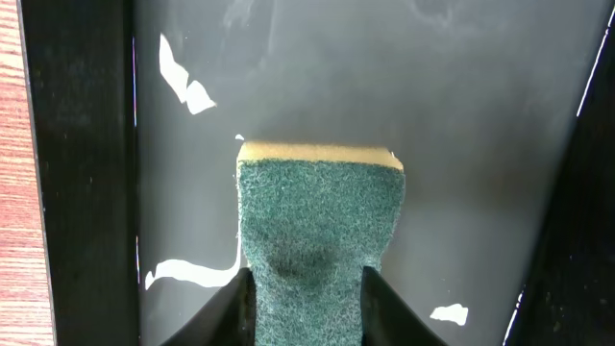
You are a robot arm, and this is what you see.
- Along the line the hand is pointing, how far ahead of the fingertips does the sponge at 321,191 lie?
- 14 mm
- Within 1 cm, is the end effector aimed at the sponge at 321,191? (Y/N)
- N
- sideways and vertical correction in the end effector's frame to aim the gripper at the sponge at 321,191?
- right by 5 mm, then up by 24 mm
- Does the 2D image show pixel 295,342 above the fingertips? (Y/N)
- N
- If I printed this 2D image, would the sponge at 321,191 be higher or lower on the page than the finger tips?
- higher
